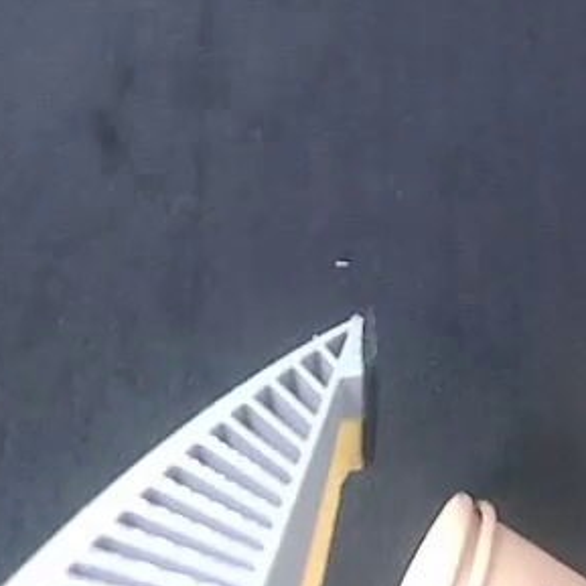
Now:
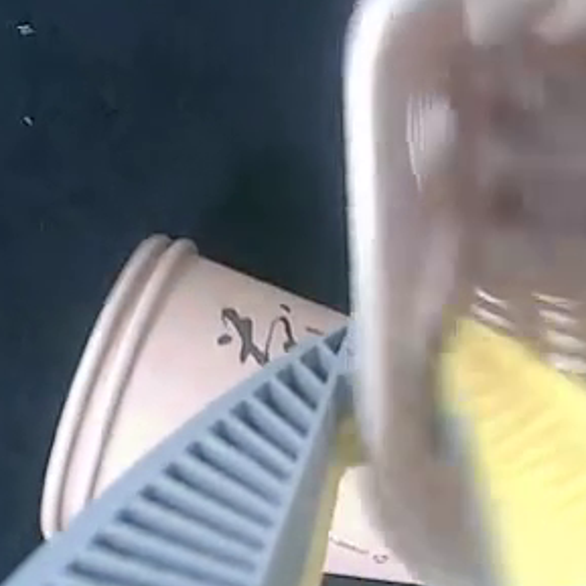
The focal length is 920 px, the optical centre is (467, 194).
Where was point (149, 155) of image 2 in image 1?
[438, 407]
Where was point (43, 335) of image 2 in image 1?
hidden
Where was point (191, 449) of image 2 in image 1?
on the gripper
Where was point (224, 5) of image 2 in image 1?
[534, 273]
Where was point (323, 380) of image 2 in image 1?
out of view
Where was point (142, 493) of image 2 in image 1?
on the gripper
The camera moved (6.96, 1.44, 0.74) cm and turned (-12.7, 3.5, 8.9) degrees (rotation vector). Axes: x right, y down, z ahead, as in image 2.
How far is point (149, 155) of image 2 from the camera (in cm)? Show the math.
In image 1: (438, 407)
Lens distortion: small
Corrected for the turn = (438, 407) rotated by (12.7, -3.5, -8.9) degrees = (400, 207)
Parallax in x = 400 − 149 = 251 px
Pixels from centre = 400 − 467 = -67 px
Depth = (focal length × move right − pixels from centre × move ahead) / parallax = (920 × 6.96 − (-67) × 0.74) / 251 = (6403.2 − (-49.58)) / 251 = 6452.78 / 251 = 25.7 cm
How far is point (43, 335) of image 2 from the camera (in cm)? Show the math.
In image 1: hidden, so can't triangulate
Estimated depth ≈ 25.9 cm
